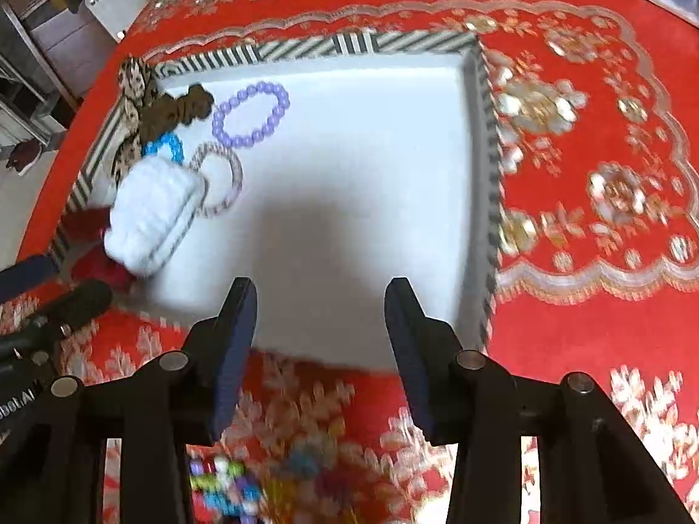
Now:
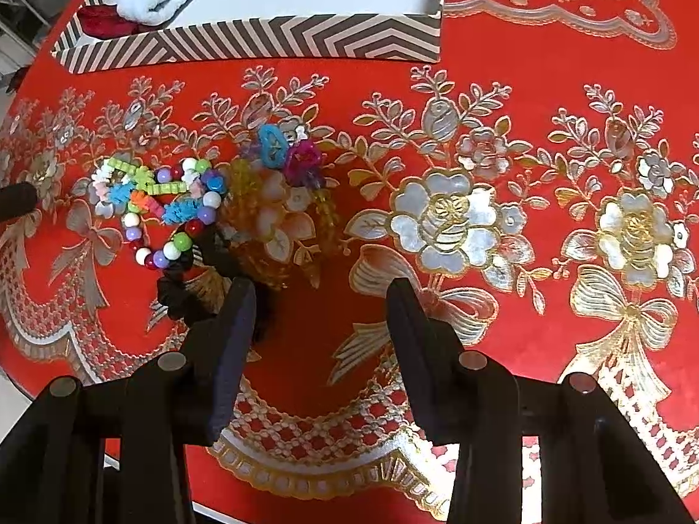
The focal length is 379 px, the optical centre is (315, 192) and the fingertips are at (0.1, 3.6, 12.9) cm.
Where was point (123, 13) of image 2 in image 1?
[112, 255]
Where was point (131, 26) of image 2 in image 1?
[122, 276]
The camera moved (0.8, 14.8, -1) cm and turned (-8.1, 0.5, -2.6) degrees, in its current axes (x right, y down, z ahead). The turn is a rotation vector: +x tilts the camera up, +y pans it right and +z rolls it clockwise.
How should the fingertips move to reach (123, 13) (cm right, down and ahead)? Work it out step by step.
In image 1: (112, 255)
Lens distortion: too large to triangulate
Depth: about 24.8 cm
Right of the camera: about -15.2 cm
Down from the camera: about -14.3 cm
From the fingertips = (right, down, depth) - fingertips = (-15.2, -14.3, 24.8) - (0.1, 3.6, 12.9) = (-15.3, -17.9, 11.9) cm
Between the fingers? no
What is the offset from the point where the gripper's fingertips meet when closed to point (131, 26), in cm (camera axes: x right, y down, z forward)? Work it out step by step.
In image 1: (122, 276)
Lens distortion: too large to triangulate
Depth: about 25.1 cm
Right of the camera: about -14.4 cm
Down from the camera: about -13.1 cm
From the fingertips = (right, down, depth) - fingertips = (-14.4, -13.1, 25.1) - (0.1, 3.6, 12.9) = (-14.5, -16.7, 12.2) cm
Between the fingers? no
